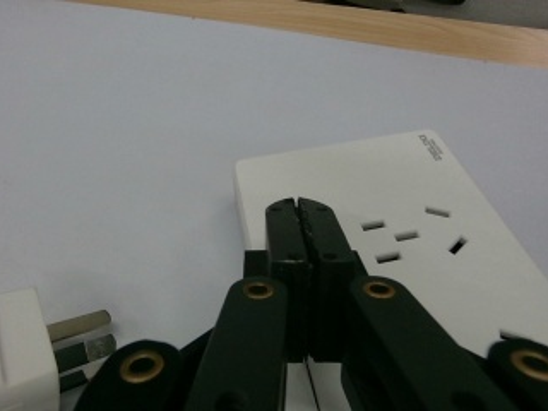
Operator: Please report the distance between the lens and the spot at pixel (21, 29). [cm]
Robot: Depth: 27.3cm.
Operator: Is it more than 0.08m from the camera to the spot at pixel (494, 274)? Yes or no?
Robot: yes
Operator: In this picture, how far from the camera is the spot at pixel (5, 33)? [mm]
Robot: Somewhere near 270mm.
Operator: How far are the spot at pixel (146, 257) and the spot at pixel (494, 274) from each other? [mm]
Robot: Approximately 122mm.
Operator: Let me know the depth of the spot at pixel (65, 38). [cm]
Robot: About 26.3cm.
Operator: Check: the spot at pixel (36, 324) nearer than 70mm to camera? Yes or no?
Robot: no
